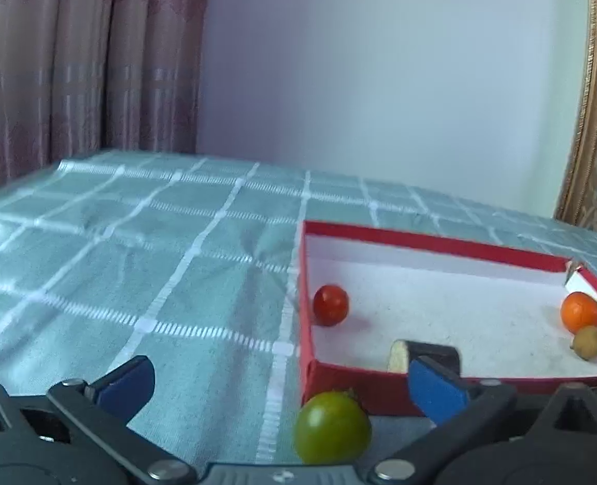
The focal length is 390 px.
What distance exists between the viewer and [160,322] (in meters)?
0.231

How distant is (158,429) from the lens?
156mm

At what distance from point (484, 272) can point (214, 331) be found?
0.269 meters

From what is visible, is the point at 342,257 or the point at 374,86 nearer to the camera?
the point at 342,257

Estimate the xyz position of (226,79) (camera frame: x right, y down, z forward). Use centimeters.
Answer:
(-24.0, -55.7, 121.7)

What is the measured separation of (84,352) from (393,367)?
0.175 meters

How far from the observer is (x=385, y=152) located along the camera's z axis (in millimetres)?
1154

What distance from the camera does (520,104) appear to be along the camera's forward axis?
96.9 cm

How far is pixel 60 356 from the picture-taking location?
18.3cm

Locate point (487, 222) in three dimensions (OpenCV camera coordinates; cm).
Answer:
(29.6, -3.5, 55.6)

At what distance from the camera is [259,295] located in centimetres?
27.9

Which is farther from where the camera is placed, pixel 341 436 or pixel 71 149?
pixel 71 149

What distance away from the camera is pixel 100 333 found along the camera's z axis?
20.9cm

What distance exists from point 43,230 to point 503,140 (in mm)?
1156

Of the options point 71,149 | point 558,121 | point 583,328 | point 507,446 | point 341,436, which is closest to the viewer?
point 507,446

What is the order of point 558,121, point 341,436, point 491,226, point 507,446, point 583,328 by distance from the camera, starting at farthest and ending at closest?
point 558,121, point 491,226, point 583,328, point 341,436, point 507,446

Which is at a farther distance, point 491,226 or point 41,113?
point 41,113

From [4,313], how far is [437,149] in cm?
114.1

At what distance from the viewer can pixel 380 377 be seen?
16.9cm

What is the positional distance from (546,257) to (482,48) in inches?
34.80

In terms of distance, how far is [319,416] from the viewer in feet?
0.488

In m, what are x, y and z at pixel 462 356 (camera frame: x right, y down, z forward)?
(0.112, 0.076, 0.237)

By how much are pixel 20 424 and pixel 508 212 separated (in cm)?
75.6
